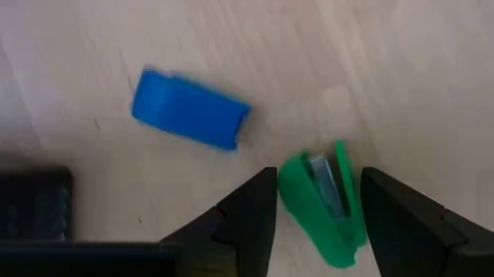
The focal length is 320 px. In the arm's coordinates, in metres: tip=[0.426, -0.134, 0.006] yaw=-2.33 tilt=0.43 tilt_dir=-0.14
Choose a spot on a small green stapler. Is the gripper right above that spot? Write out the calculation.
Small green stapler: pixel (321, 211)
Spot straight below the gripper: (319, 180)
Error right in the image: about 0.002 m
Error up in the image: about -0.011 m
Image right, in the arm's axes = (cos(yaw), sin(yaw)) = (cos(-2.33), sin(-2.33)) = (-0.688, -0.725)
Image up, in the arm's axes = (-sin(yaw), cos(yaw)) = (0.725, -0.688)
Move = error right * image right + error up * image up = 0.002 * (-0.688, -0.725) + (-0.011) * (0.725, -0.688) = (-0.009, 0.006) m
Target = tip + move = (0.426, -0.134) + (-0.009, 0.006) = (0.417, -0.128) m
Length of the move = sqrt((-0.009)^2 + 0.006^2) = 0.011 m
Lined up (within 0.02 m)? 0.011 < 0.02, so yes
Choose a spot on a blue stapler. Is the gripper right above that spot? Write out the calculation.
Blue stapler: pixel (189, 109)
Spot straight below the gripper: (319, 180)
Error right in the image: about -0.043 m
Error up in the image: about 0.024 m
Image right, in the arm's axes = (cos(yaw), sin(yaw)) = (cos(-2.33), sin(-2.33)) = (-0.688, -0.725)
Image up, in the arm's axes = (-sin(yaw), cos(yaw)) = (0.725, -0.688)
Move = error right * image right + error up * image up = -0.043 * (-0.688, -0.725) + 0.024 * (0.725, -0.688) = (0.047, 0.015) m
Target = tip + move = (0.426, -0.134) + (0.047, 0.015) = (0.473, -0.119) m
Length of the move = sqrt(0.047^2 + 0.015^2) = 0.049 m
Lined up (within 0.02 m)? 0.049 >= 0.02, so no
